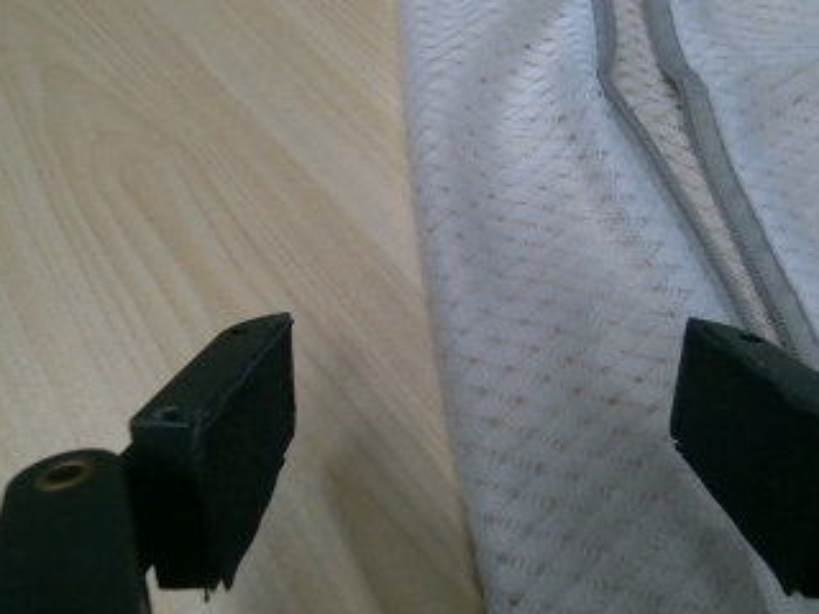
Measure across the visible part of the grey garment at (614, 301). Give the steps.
Physical size ≈ 6.5 cm
Opposite edges: (437, 324), (721, 288)
Size in pixels = sqrt((721 - 437)^2 + (324 - 288)^2) = 286 px
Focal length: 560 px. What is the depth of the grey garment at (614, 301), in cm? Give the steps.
Depth = focal length * physical size / size in pixels = 560 * 6.5 / 286 = 12.7 cm
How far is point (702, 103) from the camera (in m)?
0.150
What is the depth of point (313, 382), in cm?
12.0
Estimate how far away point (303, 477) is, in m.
0.111
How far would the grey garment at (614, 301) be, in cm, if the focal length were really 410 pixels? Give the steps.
Depth = focal length * physical size / size in pixels = 410 * 6.5 / 286 = 9.3 cm
